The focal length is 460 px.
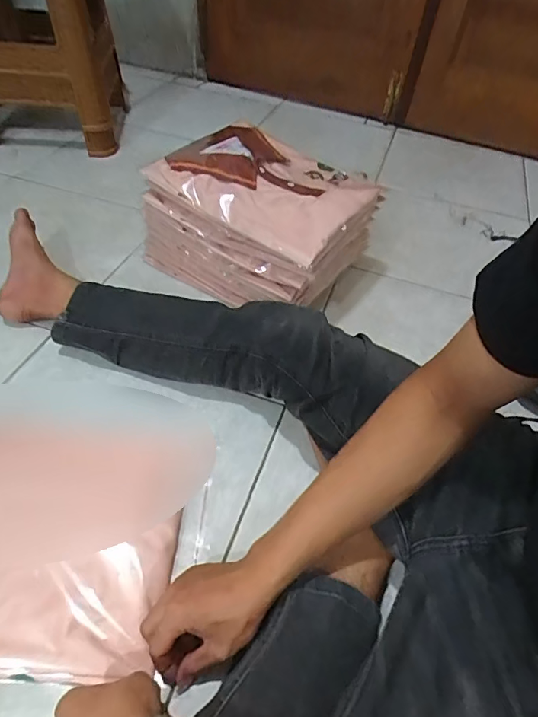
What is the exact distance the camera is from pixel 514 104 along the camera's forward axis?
145.5 centimetres

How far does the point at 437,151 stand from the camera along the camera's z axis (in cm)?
139.9

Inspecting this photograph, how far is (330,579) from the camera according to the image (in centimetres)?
46.2

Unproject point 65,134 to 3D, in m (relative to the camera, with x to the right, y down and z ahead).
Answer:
(-0.566, -0.623, 1.286)

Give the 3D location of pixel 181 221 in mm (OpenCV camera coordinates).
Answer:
(-147, -231, 781)

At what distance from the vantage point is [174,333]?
0.65 meters

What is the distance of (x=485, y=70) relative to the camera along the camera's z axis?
4.596 feet

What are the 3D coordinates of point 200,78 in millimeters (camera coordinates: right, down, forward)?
(-244, -992, 1636)

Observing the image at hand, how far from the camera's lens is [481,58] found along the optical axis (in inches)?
54.40

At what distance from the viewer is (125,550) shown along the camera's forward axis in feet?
1.69

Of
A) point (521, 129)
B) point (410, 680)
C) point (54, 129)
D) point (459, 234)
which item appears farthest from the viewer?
point (521, 129)

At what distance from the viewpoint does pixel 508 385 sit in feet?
1.21

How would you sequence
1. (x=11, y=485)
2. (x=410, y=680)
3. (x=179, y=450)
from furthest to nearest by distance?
(x=179, y=450) > (x=11, y=485) > (x=410, y=680)

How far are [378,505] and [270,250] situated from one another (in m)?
0.42

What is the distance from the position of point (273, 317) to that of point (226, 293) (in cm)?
23.3

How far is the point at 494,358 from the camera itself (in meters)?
0.37

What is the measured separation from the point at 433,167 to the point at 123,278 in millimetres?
960

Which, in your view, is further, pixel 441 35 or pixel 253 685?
pixel 441 35

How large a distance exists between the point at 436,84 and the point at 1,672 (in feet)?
5.43

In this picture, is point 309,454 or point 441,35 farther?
point 441,35

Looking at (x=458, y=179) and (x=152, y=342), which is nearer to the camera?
(x=152, y=342)

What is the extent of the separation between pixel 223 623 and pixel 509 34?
1727 millimetres

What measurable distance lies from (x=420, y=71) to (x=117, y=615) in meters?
1.55
